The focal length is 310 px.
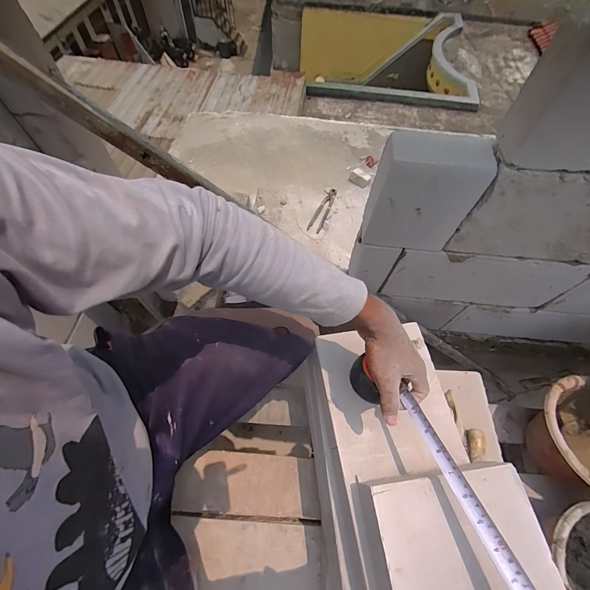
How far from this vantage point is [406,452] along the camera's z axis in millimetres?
484

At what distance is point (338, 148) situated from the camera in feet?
4.40

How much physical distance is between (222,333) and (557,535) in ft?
2.27

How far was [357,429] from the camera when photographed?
1.616 ft

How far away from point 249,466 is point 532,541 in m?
0.53

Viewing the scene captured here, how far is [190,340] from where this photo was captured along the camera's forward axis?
494 mm

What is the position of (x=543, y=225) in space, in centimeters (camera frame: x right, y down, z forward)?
(42.1, -11.8, 53.0)

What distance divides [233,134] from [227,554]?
4.732ft

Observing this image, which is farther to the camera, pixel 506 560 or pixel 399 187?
pixel 399 187

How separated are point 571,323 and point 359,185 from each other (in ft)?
2.72

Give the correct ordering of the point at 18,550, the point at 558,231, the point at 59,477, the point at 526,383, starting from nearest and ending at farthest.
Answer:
the point at 18,550, the point at 59,477, the point at 558,231, the point at 526,383

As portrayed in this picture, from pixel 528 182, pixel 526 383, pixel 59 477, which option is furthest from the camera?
pixel 526 383

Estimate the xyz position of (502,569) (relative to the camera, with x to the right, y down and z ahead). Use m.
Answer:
(0.213, 0.281, 0.320)

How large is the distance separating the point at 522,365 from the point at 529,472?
1.779ft

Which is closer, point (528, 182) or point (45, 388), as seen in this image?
point (45, 388)

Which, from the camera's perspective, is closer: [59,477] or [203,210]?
[59,477]

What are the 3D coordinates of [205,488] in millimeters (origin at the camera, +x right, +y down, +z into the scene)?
(-199, 431, 695)

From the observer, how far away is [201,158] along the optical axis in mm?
1284

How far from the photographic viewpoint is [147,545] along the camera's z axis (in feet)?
1.49

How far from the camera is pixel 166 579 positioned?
43.6 cm

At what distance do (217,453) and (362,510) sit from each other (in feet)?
1.32

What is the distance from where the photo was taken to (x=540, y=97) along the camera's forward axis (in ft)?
1.27

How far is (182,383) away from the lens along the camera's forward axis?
0.49m
